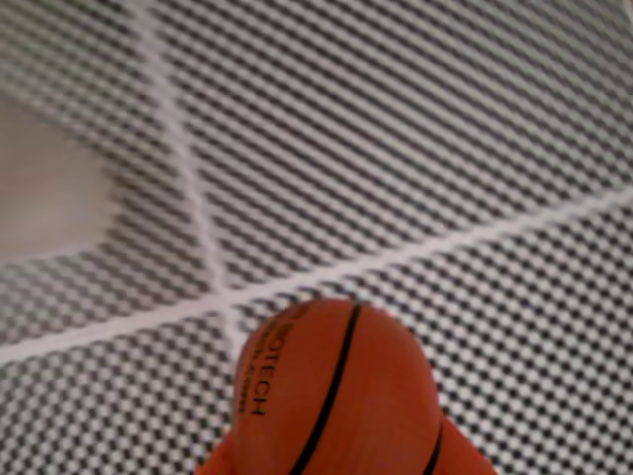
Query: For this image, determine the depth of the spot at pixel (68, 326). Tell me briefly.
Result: Somewhere near 8 inches.
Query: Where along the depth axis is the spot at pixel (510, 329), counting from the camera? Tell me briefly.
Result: Close to 8 inches.
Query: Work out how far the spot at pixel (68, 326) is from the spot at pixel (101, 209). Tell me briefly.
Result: Roughly 3 inches.
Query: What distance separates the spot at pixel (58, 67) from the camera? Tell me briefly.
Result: Its depth is about 8 inches.
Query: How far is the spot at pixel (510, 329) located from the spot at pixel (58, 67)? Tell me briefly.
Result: ~12 inches
